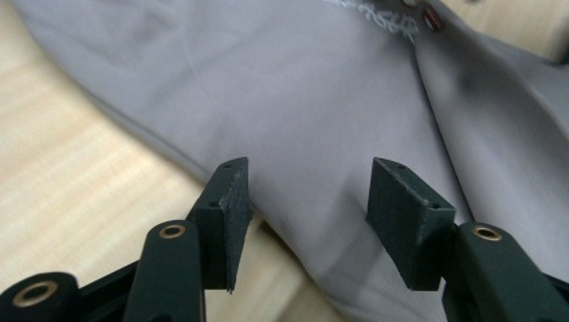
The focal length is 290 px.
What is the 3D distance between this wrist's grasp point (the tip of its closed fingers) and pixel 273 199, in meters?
0.016

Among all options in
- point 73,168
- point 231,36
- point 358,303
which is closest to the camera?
point 358,303

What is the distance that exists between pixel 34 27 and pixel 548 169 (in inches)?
11.18

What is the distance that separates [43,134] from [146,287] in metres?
0.126

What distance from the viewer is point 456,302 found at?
0.208 ft

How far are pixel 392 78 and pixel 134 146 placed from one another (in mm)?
151

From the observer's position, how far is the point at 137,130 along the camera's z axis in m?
0.130

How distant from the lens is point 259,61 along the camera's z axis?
0.575 ft

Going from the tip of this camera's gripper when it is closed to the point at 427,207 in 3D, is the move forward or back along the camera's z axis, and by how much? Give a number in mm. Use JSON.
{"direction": "back", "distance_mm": 44}

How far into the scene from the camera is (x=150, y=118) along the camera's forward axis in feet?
0.445

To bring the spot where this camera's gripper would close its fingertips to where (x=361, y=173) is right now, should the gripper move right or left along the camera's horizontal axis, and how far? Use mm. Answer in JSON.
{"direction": "right", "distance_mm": 25}

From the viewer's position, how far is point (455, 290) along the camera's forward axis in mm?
65

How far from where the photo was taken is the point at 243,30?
18.7cm

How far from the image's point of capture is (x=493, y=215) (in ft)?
0.401

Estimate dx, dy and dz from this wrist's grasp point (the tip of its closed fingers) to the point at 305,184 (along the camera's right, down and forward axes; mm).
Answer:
(-1, 2, 11)

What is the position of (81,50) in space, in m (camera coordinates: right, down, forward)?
(-0.115, -0.063, 0.163)

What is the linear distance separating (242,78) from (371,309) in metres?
0.131

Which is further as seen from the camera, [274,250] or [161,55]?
[161,55]

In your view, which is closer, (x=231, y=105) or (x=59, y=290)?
(x=59, y=290)

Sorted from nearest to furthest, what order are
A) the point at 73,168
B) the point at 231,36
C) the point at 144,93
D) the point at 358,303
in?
the point at 358,303 → the point at 73,168 → the point at 144,93 → the point at 231,36

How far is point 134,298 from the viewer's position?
4.7 cm

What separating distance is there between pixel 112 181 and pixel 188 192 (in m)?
0.033

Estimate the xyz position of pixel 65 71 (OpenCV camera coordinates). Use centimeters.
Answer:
(-11.7, -4.8, 15.4)

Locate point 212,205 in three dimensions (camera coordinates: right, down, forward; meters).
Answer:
(-0.018, 0.011, 0.072)

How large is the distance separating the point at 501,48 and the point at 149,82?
0.235 metres

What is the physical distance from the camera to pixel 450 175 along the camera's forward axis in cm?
14.4

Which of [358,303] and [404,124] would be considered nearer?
[358,303]
